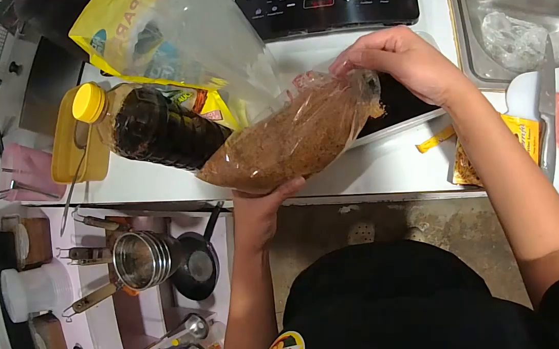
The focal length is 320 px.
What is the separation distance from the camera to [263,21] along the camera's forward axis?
668 millimetres

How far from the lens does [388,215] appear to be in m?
1.224

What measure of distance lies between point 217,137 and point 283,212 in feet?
2.989

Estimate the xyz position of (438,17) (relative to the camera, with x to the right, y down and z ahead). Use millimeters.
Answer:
(234, -256, 410)

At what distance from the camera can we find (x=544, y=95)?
324 mm

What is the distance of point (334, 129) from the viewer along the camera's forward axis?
32.8cm

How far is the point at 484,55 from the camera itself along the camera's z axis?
39.5cm

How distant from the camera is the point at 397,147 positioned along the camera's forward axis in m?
0.408

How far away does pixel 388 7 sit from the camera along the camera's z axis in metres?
0.463

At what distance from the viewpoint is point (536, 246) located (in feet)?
0.739

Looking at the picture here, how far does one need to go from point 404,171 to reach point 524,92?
22.3 cm

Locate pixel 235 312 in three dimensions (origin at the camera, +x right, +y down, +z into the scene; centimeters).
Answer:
(-6.4, 17.0, 37.2)

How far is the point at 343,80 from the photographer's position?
1.020 feet

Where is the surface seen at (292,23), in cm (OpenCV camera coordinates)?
(1.1, -31.0, 60.5)
